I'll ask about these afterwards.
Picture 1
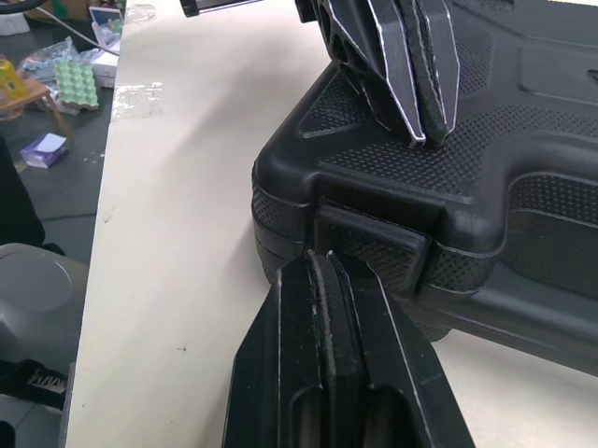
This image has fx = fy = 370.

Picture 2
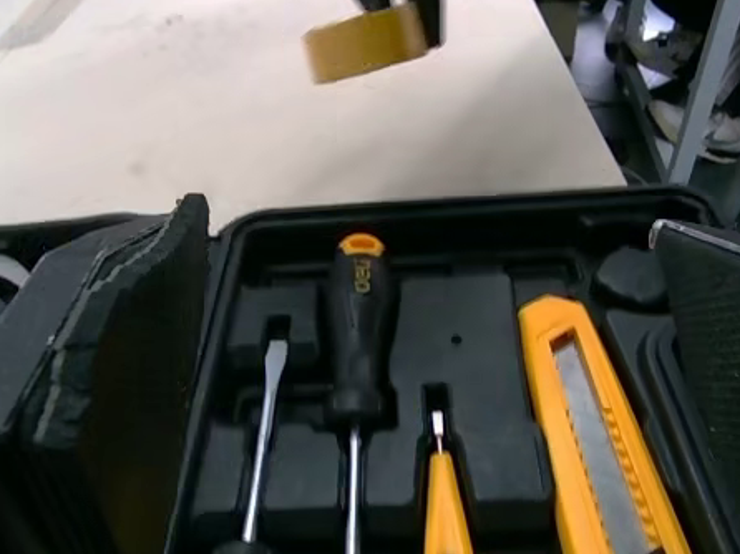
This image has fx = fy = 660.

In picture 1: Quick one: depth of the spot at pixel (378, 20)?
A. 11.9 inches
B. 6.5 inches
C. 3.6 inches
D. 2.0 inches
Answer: C
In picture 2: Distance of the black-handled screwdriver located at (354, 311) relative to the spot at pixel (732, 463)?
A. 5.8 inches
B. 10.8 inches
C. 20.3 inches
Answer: A
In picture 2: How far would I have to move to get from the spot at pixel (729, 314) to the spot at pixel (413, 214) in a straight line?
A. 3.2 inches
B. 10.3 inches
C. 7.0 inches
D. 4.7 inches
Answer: C
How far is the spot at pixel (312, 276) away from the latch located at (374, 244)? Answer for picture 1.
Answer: 0.8 inches
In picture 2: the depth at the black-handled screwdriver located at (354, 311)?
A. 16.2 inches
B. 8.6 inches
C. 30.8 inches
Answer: B
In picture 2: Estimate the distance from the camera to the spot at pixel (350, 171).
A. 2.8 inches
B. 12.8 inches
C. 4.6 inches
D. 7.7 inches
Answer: B
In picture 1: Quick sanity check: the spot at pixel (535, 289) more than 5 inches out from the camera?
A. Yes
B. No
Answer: B
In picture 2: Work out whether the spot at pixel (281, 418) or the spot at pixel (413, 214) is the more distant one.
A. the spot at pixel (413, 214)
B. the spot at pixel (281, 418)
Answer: A
